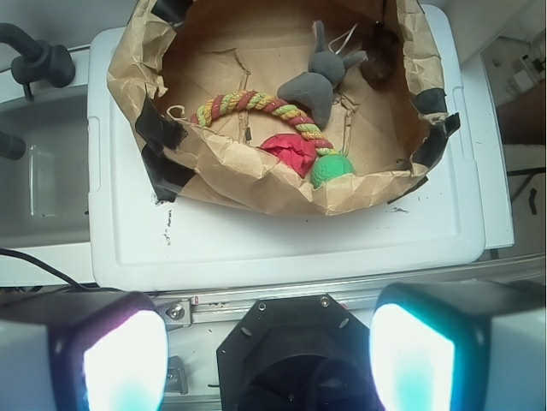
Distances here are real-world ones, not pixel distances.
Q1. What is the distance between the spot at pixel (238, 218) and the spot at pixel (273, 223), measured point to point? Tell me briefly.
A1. Around 36 mm.

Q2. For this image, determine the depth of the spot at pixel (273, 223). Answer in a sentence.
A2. I'd estimate 290 mm.

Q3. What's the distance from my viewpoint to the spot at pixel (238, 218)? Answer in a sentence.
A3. The camera is 290 mm from the spot at pixel (238, 218).

